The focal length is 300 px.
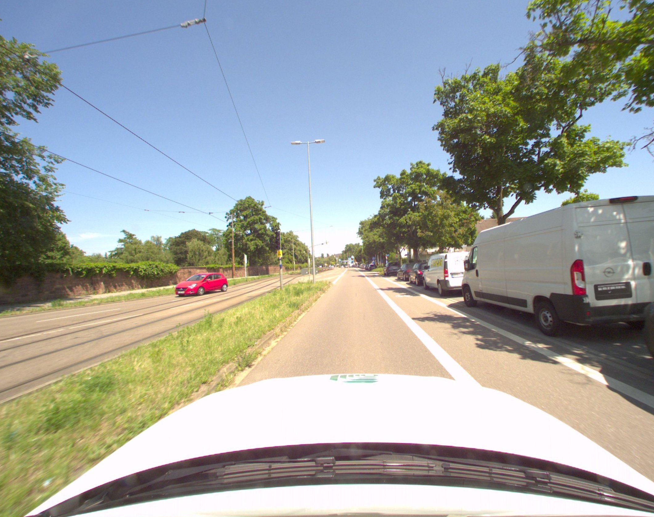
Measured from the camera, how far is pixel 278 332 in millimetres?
6555

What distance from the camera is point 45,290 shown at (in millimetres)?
21342

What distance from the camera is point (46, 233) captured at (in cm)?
1921

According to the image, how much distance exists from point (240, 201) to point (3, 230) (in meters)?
44.6

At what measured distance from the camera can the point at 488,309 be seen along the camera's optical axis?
8416mm

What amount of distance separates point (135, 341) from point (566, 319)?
9059 millimetres

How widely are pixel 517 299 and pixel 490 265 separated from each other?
58.0 inches

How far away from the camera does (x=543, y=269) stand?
18.2ft

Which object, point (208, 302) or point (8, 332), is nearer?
point (8, 332)

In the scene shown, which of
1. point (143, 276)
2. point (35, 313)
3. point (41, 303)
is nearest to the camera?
point (35, 313)

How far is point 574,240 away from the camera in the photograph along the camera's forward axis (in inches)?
189

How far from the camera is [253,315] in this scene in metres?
8.04

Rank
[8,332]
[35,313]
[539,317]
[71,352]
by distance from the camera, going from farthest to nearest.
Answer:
[35,313], [8,332], [71,352], [539,317]

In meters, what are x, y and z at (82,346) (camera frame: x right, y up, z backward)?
(-5.42, -1.95, -7.14)

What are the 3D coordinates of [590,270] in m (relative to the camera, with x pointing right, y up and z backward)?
(4.56, -0.20, -4.76)

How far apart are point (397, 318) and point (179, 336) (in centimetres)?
519

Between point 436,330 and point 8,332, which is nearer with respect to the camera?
point 436,330

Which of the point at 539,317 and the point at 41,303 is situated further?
the point at 41,303

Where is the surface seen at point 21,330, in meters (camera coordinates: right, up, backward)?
(-9.42, -2.23, -10.07)

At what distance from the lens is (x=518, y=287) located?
21.2ft

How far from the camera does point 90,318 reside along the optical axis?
12.2m

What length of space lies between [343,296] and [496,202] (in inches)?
322

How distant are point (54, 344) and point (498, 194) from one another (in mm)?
15820
